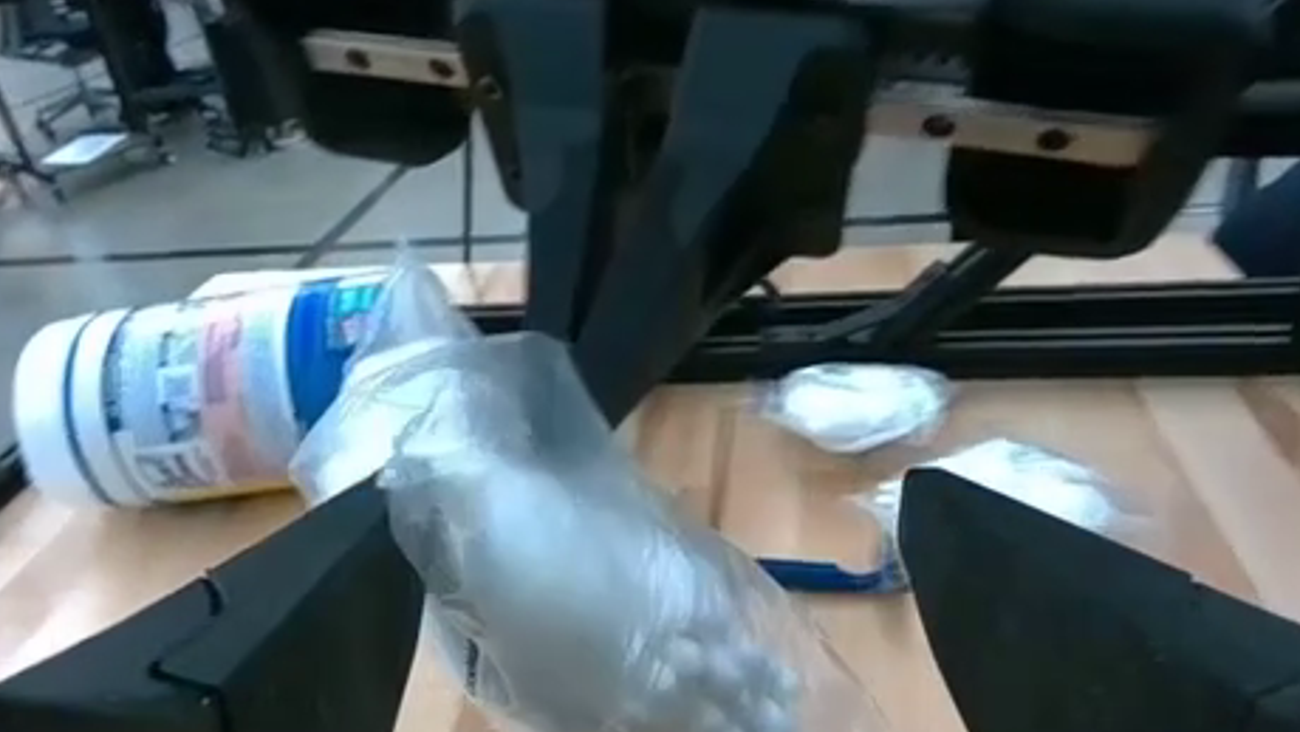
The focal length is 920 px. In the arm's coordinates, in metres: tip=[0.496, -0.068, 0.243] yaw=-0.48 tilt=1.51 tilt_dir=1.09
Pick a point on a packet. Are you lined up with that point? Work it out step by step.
Packet: pixel (577, 544)
Where the gripper would land if it went straight down: (671, 556)
Offset right in the picture ≈ -0.011 m
Offset up in the picture ≈ -0.005 m
Picture right, in the arm's axes = (cos(yaw), sin(yaw)) = (cos(-0.48), sin(-0.48)) = (0.887, -0.462)
Picture up, in the arm's axes = (-sin(yaw), cos(yaw)) = (0.462, 0.887)
Move = offset right · picture right + offset up · picture up = -0.011 · (0.887, -0.462) + (-0.005) · (0.462, 0.887) = (-0.012, 0.001) m
New position = tip + move = (0.496, -0.068) + (-0.012, 0.001) = (0.484, -0.067) m
Distance to move = √((-0.012)² + 0.001²) = 0.012 m
Lined up (within 0.02 m)? 0.012 < 0.02, so yes
